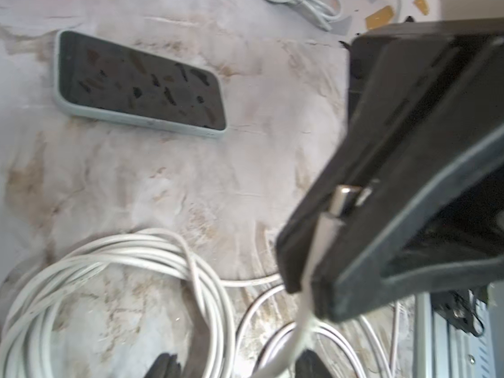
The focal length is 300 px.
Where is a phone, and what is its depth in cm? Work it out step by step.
Location: (114, 82)
Edge pixels: (54, 68), (222, 102)
Size in pixels = √((222 − 54)² + (102 − 68)²) = 171 px
Physical size ≈ 14.3 cm
Distance from the camera = focal length × physical size ÷ size in pixels = 300 × 14.3 ÷ 171 = 25.1 cm
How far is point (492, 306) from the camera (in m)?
0.450
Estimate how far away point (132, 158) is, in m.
0.242
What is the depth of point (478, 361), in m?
0.376
